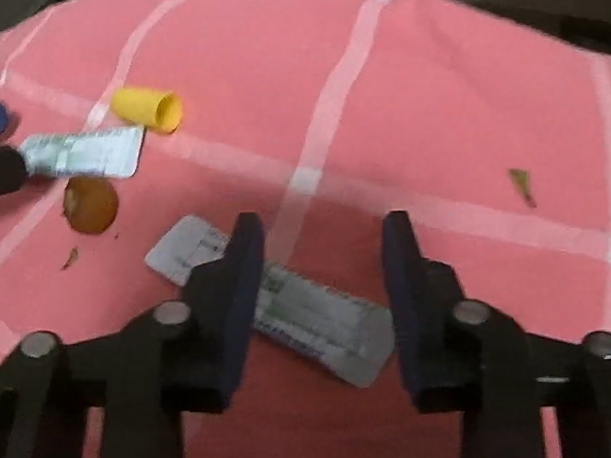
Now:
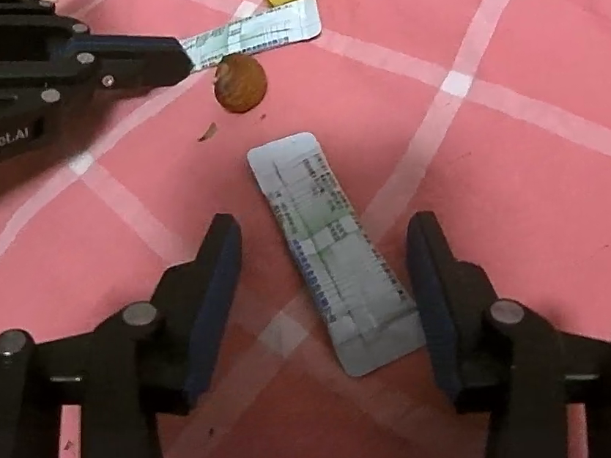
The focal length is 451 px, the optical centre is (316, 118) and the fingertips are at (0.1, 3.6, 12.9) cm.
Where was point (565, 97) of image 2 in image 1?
[427, 176]
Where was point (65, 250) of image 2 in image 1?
out of view
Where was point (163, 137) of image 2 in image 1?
[33, 267]
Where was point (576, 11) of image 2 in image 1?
[438, 71]
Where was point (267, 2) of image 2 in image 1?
[113, 111]
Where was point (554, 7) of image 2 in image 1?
[411, 71]
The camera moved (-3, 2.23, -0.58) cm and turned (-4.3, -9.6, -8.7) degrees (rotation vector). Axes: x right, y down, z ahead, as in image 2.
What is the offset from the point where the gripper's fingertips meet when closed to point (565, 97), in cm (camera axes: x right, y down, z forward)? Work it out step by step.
Match in image 1: (427, 176)
Lens distortion: too large to triangulate
Estimated depth ≈ 13.5 cm
Right of the camera ≈ 8.4 cm
Down from the camera ≈ -0.7 cm
From the fingertips = (right, down, depth) − fingertips = (8.4, -0.7, 13.5) − (0.1, 3.6, 12.9) = (8.3, -4.3, 0.6) cm
Between the fingers? no
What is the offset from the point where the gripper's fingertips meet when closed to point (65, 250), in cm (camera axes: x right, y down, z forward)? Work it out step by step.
Match in image 1: out of view, so can't triangulate
Estimated depth ≈ 13.1 cm
Right of the camera ≈ -8.5 cm
Down from the camera ≈ 4.5 cm
From the fingertips = (right, down, depth) − fingertips = (-8.5, 4.5, 13.1) − (0.1, 3.6, 12.9) = (-8.6, 0.9, 0.2) cm
Between the fingers? no
